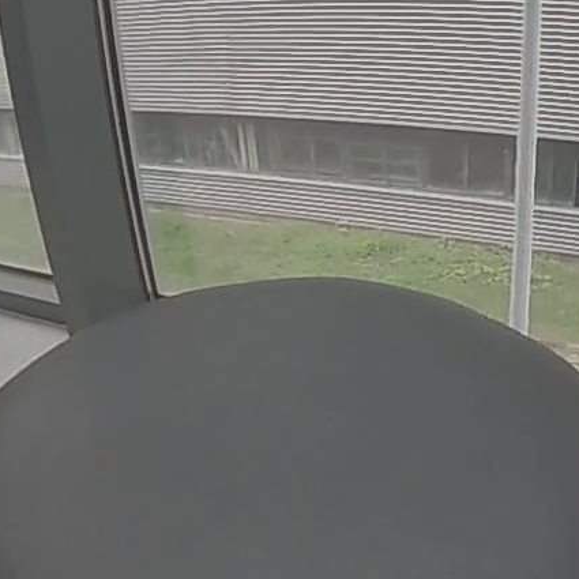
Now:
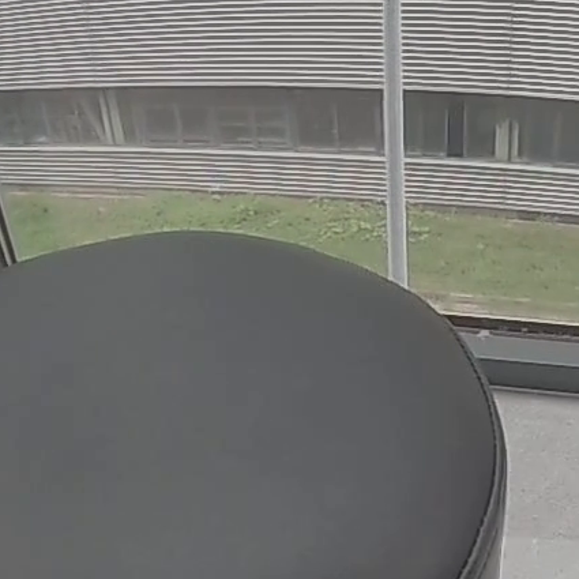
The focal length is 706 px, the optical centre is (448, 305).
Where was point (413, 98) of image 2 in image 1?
[546, 147]
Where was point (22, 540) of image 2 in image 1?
[162, 572]
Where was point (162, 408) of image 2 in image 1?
[310, 451]
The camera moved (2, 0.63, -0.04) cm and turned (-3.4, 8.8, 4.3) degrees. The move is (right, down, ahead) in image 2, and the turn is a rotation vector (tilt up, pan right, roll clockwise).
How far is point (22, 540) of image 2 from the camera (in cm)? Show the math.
Same point in image 1: (162, 572)
Lens distortion: too large to triangulate
Depth ≈ 20.3 cm
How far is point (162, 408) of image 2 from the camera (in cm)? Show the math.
Same point in image 1: (310, 451)
Lens distortion: too large to triangulate
Depth ≈ 25.6 cm
